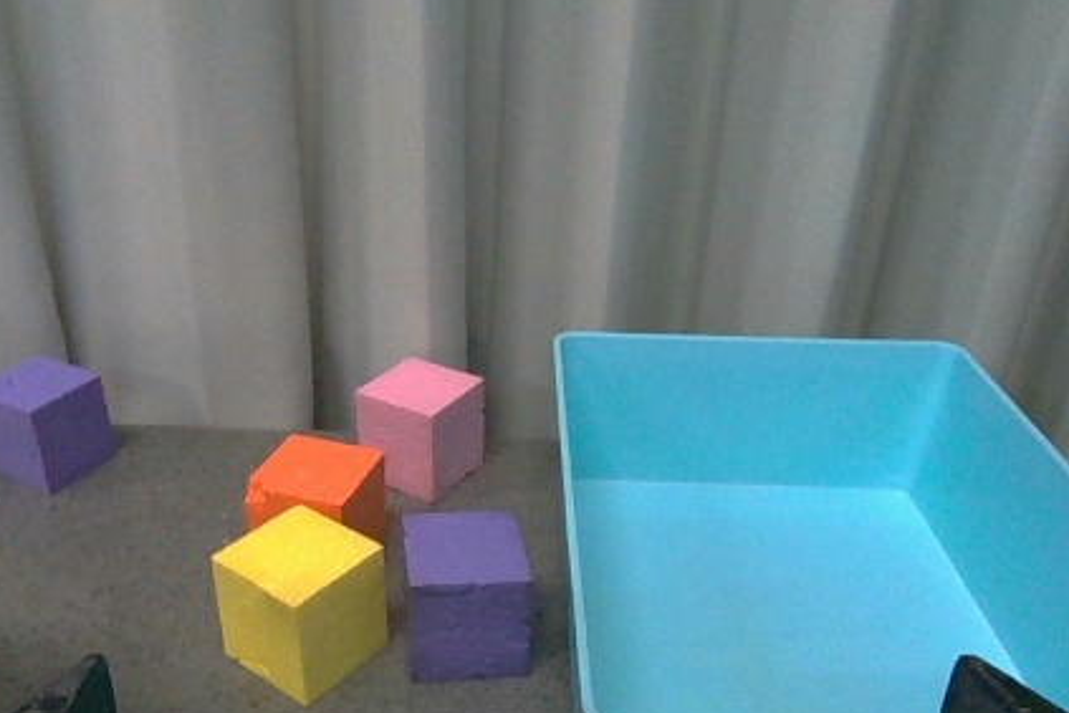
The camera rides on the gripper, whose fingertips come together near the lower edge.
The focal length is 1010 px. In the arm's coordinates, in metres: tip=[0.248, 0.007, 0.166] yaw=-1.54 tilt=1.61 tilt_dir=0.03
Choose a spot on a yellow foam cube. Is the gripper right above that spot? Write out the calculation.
Yellow foam cube: at (304, 577)
Going straight down, the gripper lands: below the image
Offset right in the image ≈ -0.071 m
Offset up in the image ≈ 0.301 m
Image right, in the arm's axes = (cos(yaw), sin(yaw)) = (cos(-1.54), sin(-1.54)) = (0.031, -1.000)
Image up, in the arm's axes = (-sin(yaw), cos(yaw)) = (1.000, 0.031)
Move = offset right * image right + offset up * image up = -0.071 * (0.031, -1.000) + 0.301 * (1.000, 0.031) = (0.299, 0.080) m
New position = tip + move = (0.248, 0.007) + (0.299, 0.080) = (0.547, 0.087) m
Distance to move = sqrt(0.299^2 + 0.080^2) = 0.310 m
Lined up (within 0.02 m)? 0.310 >= 0.02, so no
